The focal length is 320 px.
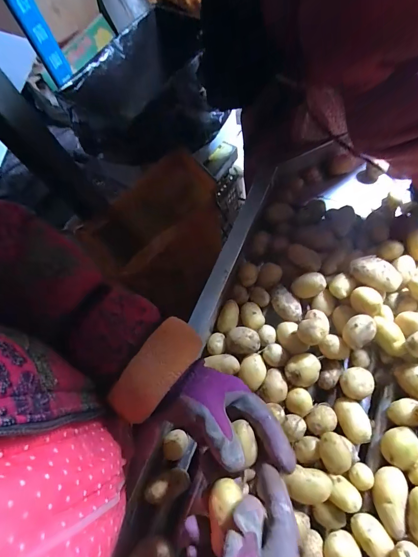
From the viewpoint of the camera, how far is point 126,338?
0.932 ft

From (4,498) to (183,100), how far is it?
0.868 meters

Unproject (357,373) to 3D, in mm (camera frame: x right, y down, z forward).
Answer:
(184, 118, 379)

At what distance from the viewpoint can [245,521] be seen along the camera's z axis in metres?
0.231

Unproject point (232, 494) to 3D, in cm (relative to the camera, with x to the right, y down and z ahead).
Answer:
(2.0, 17.8, 25.2)

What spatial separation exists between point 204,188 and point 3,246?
1.626 feet

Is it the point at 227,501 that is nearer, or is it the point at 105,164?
the point at 227,501

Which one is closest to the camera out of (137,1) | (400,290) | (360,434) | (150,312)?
(150,312)

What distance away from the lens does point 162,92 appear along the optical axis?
31.77 inches

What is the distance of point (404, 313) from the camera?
398 millimetres

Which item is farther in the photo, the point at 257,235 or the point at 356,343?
the point at 257,235

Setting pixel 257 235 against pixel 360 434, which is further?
pixel 257 235

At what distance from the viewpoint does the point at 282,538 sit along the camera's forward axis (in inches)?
9.07

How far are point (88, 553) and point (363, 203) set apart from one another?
588 millimetres

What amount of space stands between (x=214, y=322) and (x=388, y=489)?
0.892ft

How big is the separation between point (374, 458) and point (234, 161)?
3.167ft

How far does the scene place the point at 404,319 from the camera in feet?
1.288

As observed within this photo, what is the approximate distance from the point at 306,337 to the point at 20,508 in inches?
12.21

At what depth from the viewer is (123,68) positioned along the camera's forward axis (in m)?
0.906

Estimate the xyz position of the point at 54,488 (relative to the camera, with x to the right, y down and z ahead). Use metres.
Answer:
(-0.093, 0.128, 0.193)

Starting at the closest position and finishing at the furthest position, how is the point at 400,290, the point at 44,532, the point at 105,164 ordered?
the point at 44,532 < the point at 400,290 < the point at 105,164

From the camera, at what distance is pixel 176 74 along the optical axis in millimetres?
737

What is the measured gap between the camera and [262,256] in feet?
1.547
